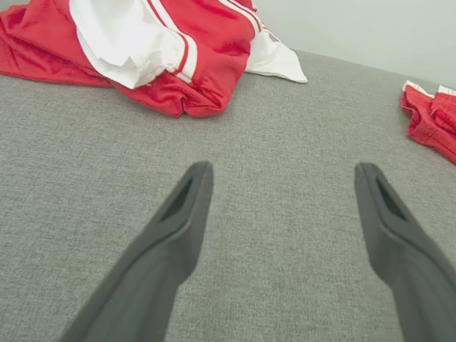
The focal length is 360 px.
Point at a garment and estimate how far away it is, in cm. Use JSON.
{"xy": [156, 35], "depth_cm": 26.9}
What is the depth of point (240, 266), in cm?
20.4
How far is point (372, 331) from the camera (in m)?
0.198
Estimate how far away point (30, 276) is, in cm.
17.2
